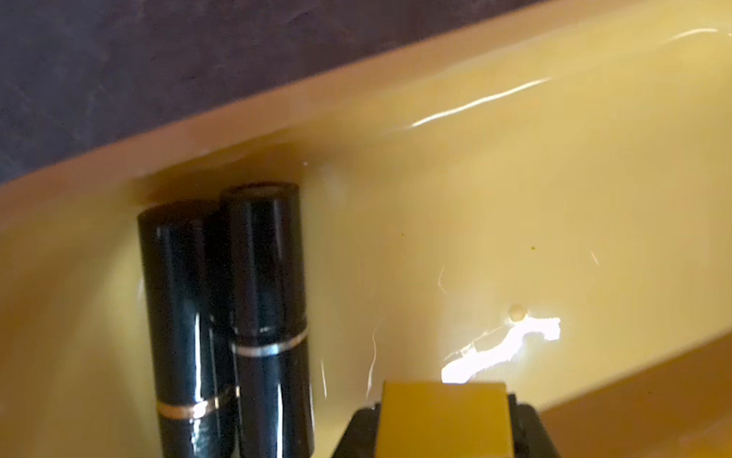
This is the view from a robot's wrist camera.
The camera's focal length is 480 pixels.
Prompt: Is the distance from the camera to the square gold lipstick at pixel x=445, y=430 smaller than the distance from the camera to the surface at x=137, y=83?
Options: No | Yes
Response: Yes

